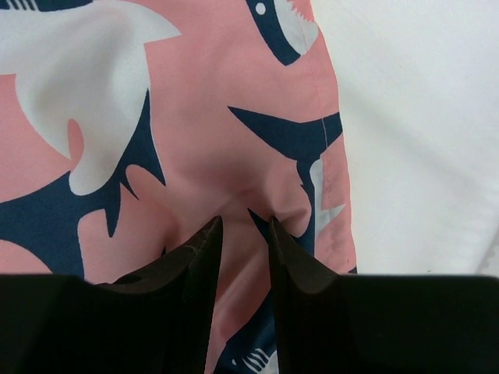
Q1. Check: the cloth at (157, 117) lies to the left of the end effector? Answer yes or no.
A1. yes

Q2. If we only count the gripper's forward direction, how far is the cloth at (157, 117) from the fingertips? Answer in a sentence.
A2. The fingertips would draw level with the cloth at (157, 117) after a forward move of 2.6 centimeters.

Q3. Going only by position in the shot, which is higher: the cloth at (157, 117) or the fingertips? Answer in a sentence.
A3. In the shot, the cloth at (157, 117) appears higher than the fingertips.

